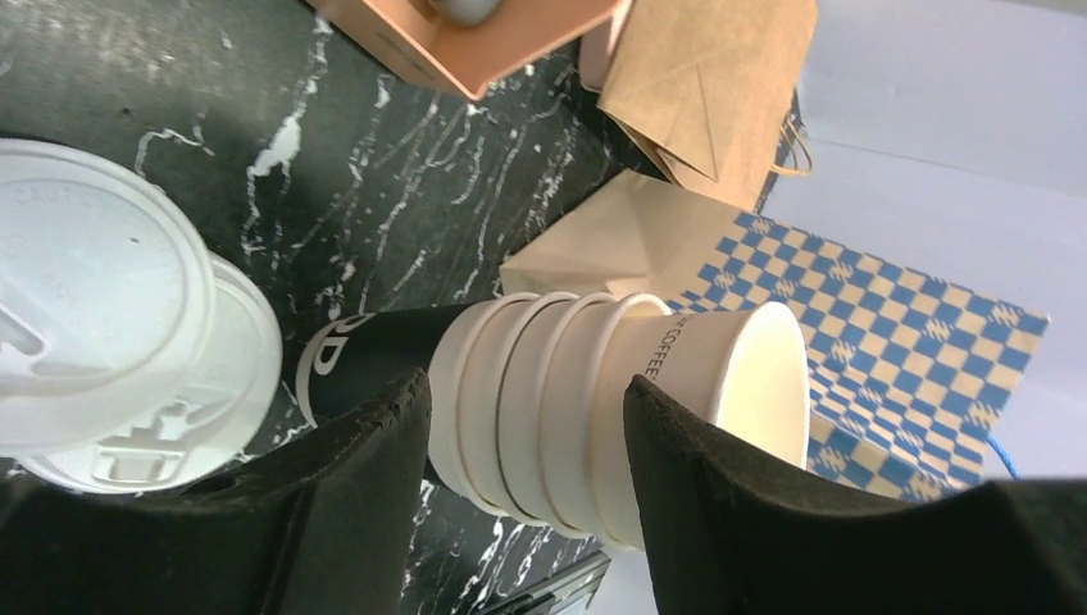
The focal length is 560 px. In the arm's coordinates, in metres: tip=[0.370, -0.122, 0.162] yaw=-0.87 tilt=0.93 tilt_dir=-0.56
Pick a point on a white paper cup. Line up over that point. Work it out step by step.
White paper cup: at (722, 359)
Spot straight below the gripper: (244, 227)
Error right in the picture: about 0.027 m
Error up in the picture: about 0.010 m (measured in the arm's xy plane; from this camera angle, the point appears below the landing spot)
Picture right, in the arm's axes = (cos(yaw), sin(yaw)) = (cos(-0.87), sin(-0.87)) = (0.645, -0.764)
Picture up, in the arm's axes = (-sin(yaw), cos(yaw)) = (0.764, 0.645)
Move = error right * picture right + error up * picture up = 0.027 * (0.645, -0.764) + 0.010 * (0.764, 0.645) = (0.025, -0.014) m
Goal = tip + move = (0.370, -0.122) + (0.025, -0.014) = (0.395, -0.136) m
Distance to move = sqrt(0.025^2 + (-0.014)^2) = 0.029 m
Lined up to begin with (within 0.02 m)? 0.029 >= 0.02, so no
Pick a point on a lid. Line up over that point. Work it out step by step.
Lid: at (107, 282)
Spot straight below the gripper: (244, 227)
Error right in the picture: about -0.056 m
Error up in the picture: about 0.014 m (measured in the arm's xy plane; from this camera angle, the point appears below the landing spot)
Picture right, in the arm's axes = (cos(yaw), sin(yaw)) = (cos(-0.87), sin(-0.87)) = (0.645, -0.764)
Picture up, in the arm's axes = (-sin(yaw), cos(yaw)) = (0.764, 0.645)
Move = error right * picture right + error up * picture up = -0.056 * (0.645, -0.764) + 0.014 * (0.764, 0.645) = (-0.025, 0.052) m
Goal = tip + move = (0.370, -0.122) + (-0.025, 0.052) = (0.345, -0.070) m
Distance to move = sqrt((-0.025)^2 + 0.052^2) = 0.058 m
Lined up to begin with (within 0.02 m)? 0.058 >= 0.02, so no
